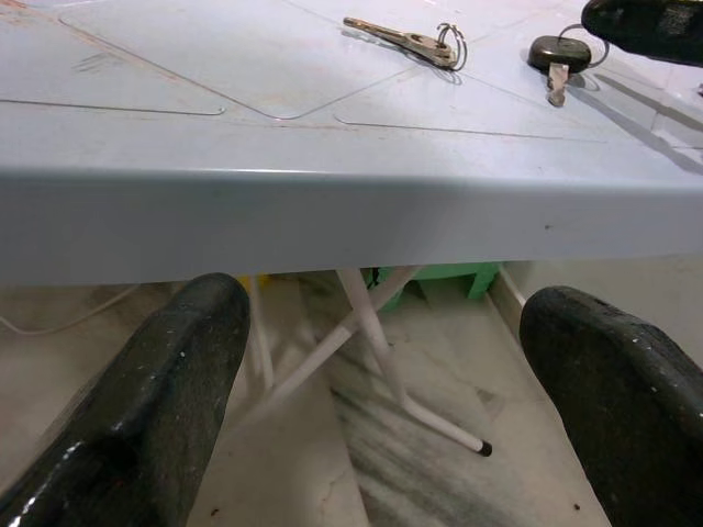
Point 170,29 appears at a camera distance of 0.183 meters.
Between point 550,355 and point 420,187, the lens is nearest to point 550,355.
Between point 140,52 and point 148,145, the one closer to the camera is point 148,145.
